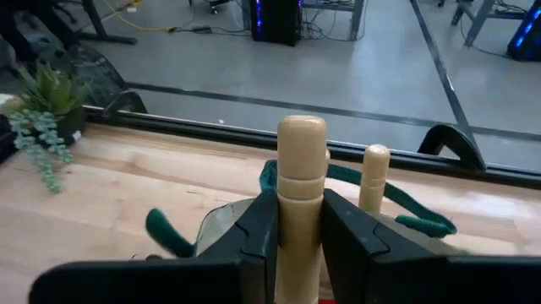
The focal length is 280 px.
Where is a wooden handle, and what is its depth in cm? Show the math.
Pixel: (378, 153)
Edges: (363, 176), (385, 180)
Size in the image = √((385 - 363)² + (180 - 176)²) = 22 px
Physical size ≈ 1.6 cm
Depth = focal length · physical size / size in the image = 280 · 1.6 / 22 = 20.4 cm
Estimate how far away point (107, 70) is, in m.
1.653
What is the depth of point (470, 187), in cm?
39.3
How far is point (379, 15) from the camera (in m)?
3.298
